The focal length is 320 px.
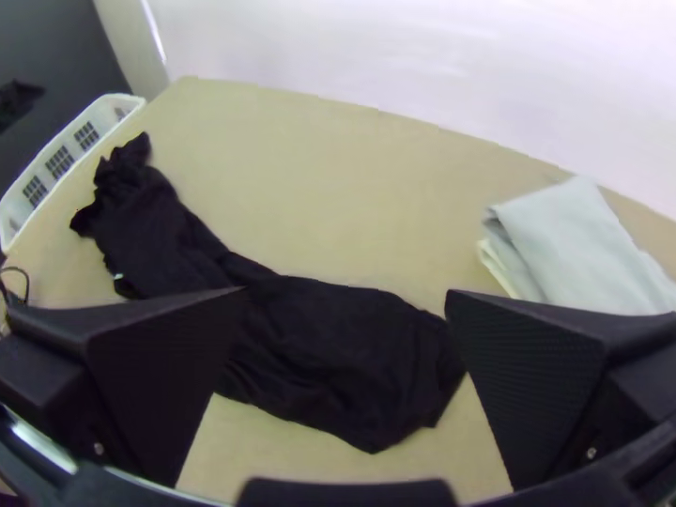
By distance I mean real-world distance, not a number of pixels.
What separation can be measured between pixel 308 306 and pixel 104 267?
13.09 inches

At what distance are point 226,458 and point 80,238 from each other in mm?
449

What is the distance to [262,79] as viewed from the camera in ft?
2.500

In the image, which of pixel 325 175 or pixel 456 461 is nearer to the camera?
pixel 456 461

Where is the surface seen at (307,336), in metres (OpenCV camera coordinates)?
(-0.031, 0.085, 0.320)

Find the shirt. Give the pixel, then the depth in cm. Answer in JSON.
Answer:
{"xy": [321, 351], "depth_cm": 31.1}

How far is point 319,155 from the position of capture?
0.464 m

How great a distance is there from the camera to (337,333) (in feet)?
1.046

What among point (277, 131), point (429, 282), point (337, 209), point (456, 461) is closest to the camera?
point (456, 461)

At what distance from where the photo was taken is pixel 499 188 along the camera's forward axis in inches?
15.48

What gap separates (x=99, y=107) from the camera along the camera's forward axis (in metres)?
0.806

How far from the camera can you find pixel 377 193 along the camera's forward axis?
41.2 cm

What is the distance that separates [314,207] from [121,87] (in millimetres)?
1614

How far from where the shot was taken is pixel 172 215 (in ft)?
1.388

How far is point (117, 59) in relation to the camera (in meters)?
1.133

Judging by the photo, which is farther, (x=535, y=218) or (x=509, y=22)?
(x=509, y=22)

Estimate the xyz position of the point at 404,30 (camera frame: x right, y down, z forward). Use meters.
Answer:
(0.118, -0.397, 0.470)

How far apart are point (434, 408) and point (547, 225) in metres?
0.206
